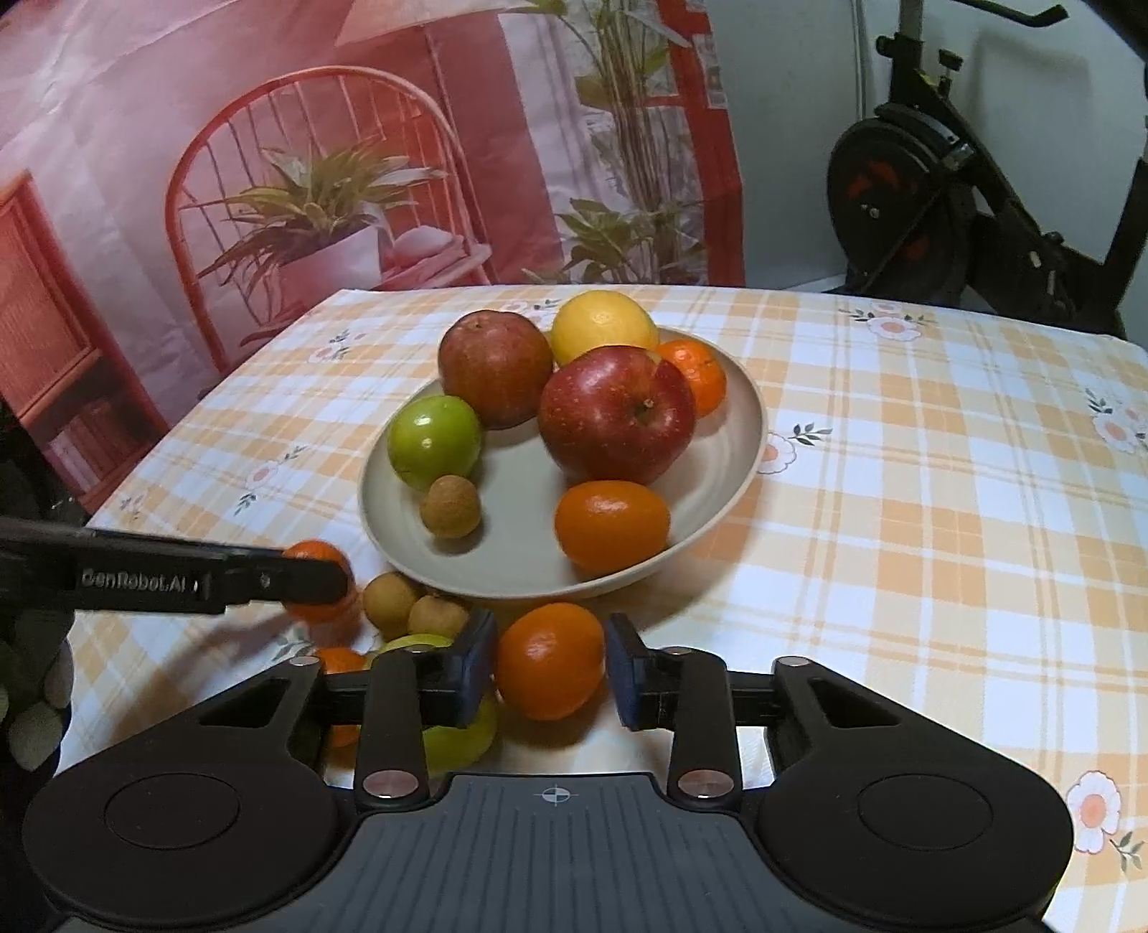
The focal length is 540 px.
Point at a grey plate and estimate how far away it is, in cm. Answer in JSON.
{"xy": [511, 558], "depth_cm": 22.6}
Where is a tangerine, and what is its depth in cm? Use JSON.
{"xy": [552, 656], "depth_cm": 13.5}
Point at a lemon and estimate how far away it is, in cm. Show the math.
Location: (595, 319)
Edge pixels: (550, 332), (649, 315)
Size in the image = sqrt((649 - 550)^2 + (332 - 315)^2) = 100 px
True size: about 5.2 cm
Distance from the camera = focal length * true size / size in the image = 540 * 5.2 / 100 = 28.1 cm
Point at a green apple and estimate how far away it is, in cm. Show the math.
Location: (436, 432)
Edge pixels: (389, 456), (479, 424)
Size in the image = sqrt((479 - 389)^2 + (456 - 424)^2) = 96 px
True size: about 4.6 cm
Distance from the camera = focal length * true size / size in the image = 540 * 4.6 / 96 = 25.9 cm
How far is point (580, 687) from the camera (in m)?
0.137
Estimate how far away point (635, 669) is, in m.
0.102
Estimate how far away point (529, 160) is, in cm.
66.1
